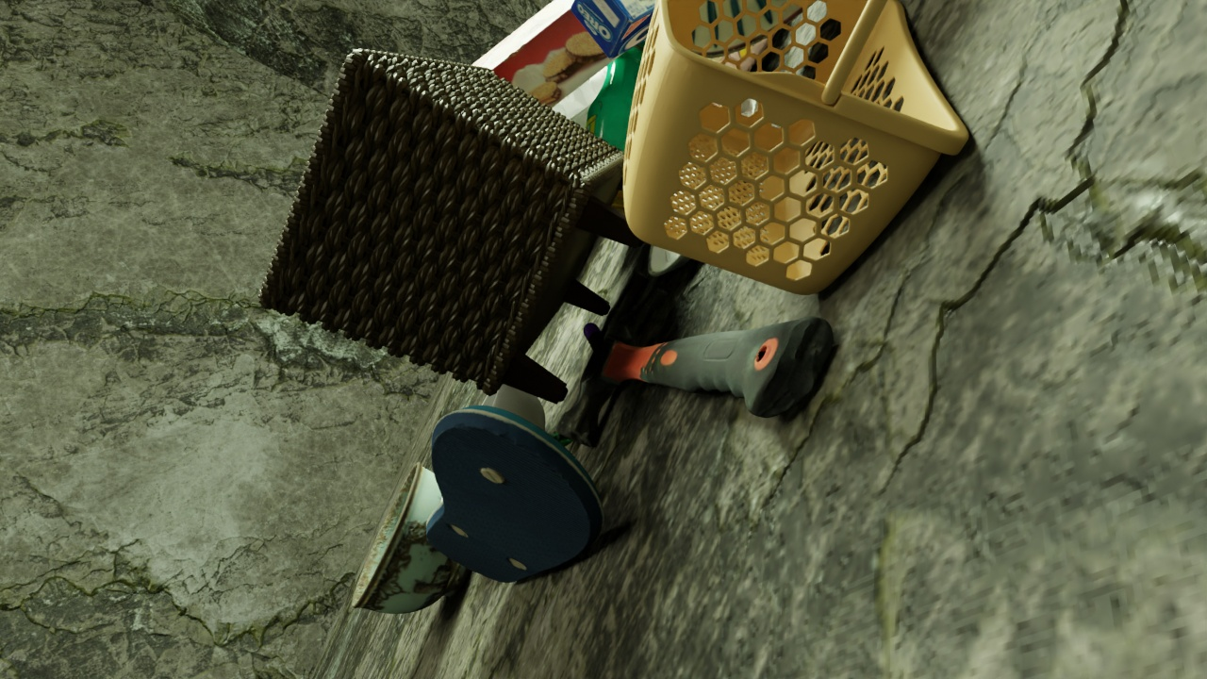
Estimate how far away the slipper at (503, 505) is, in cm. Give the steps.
Edge pixels: (502, 408), (502, 582)
Actual size across the line of sight ≈ 11.8 cm
Apparent size = 582 − 408 = 174 px
Focal length ≈ 870 px
Depth = focal length × actual size ÷ apparent size = 870 × 11.8 ÷ 174 = 59.0 cm
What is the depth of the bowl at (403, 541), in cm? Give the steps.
Edge pixels: (423, 465), (359, 608)
Actual size across the line of sight ≈ 16.5 cm
Apparent size = √((423 − 359)² + (608 − 465)²) = 157 px
Depth = focal length × actual size ÷ apparent size = 870 × 16.5 ÷ 157 = 91.4 cm
